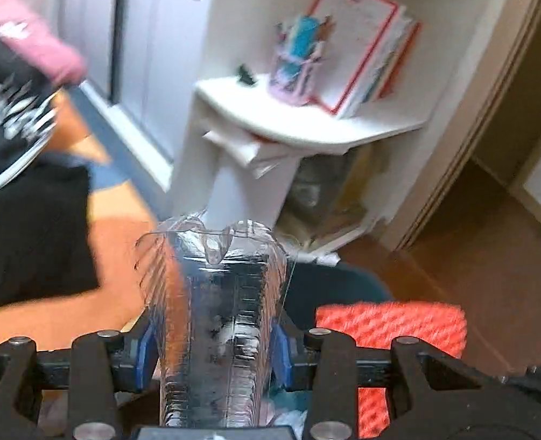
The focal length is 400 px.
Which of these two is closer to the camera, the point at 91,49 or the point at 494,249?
the point at 91,49

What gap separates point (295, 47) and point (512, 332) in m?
1.137

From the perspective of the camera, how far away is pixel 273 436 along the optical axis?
61 mm

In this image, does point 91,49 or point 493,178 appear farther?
point 493,178

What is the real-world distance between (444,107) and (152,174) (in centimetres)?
80.7

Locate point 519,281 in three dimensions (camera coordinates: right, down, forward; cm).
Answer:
(99.5, 23.9, 137.8)

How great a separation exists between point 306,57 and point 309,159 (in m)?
0.329

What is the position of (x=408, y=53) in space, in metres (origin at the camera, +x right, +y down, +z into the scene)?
(0.366, -0.423, 0.940)

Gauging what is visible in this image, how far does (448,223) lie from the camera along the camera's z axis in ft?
4.942

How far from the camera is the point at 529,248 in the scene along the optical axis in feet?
5.187

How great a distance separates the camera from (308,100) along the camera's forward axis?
0.836m

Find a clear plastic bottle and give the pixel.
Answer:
[212, 322]

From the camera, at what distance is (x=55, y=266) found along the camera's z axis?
40.3 centimetres

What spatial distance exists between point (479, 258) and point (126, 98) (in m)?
1.381

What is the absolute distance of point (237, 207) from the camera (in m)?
0.969

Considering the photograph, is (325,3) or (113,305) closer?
(113,305)

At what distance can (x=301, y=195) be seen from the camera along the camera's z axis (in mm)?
1085

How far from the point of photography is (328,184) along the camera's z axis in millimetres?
1049
